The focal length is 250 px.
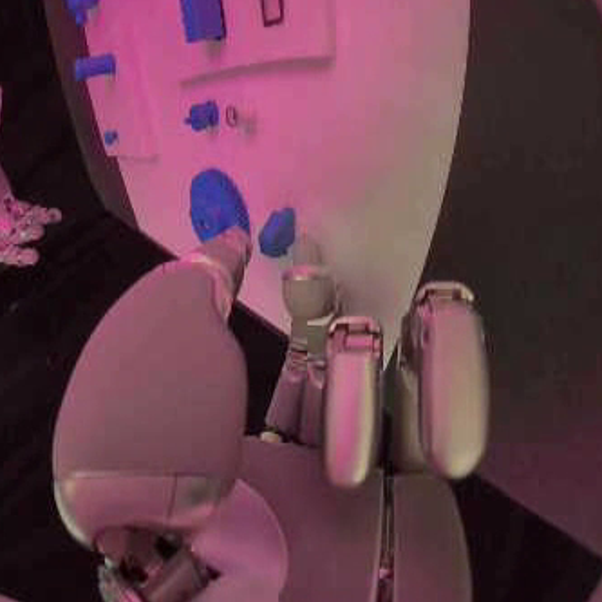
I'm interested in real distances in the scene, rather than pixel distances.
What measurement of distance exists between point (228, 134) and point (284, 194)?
0.049 meters

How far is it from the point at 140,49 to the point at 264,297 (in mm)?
199

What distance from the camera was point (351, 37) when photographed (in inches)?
2.95

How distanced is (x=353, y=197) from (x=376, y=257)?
0.090ft

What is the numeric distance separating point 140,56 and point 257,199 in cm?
14.5

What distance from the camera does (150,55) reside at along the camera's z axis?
0.122 m

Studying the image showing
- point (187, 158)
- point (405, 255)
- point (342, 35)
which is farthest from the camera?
point (187, 158)

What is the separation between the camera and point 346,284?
14.6cm

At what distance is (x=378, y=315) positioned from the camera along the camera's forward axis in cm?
14.2

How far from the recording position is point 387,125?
8.8cm

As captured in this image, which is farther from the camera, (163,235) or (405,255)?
(163,235)

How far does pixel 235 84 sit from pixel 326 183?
0.223 ft

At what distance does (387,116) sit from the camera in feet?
0.283

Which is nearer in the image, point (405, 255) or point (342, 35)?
point (342, 35)

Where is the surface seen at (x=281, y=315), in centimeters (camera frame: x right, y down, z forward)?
(-1.6, 0.9, 19.9)

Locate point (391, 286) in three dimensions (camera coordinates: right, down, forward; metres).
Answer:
(0.049, -0.006, 0.128)

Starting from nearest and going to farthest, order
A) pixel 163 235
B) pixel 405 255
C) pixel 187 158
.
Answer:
pixel 405 255 < pixel 187 158 < pixel 163 235

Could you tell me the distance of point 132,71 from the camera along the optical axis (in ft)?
0.441

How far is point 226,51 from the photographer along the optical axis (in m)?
0.095

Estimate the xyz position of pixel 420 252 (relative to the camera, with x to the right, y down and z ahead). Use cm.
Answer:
(5.7, -1.8, 10.9)

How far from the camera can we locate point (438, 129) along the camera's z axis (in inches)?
3.08

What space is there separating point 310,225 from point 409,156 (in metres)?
0.064
